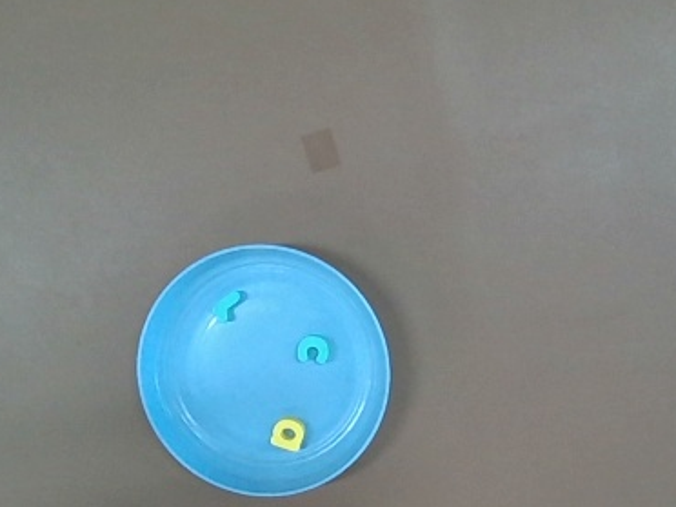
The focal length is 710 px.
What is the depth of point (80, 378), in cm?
57.5
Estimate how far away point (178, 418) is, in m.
0.564
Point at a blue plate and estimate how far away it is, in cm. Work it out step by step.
Pixel: (177, 406)
Opposite edges: (137, 371), (391, 371)
Size in the image = 391 - 137 = 254 px
Physical size ≈ 19.8 cm
Distance = focal length * physical size / size in the image = 710 * 19.8 / 254 = 55.3 cm
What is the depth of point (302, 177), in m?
0.547
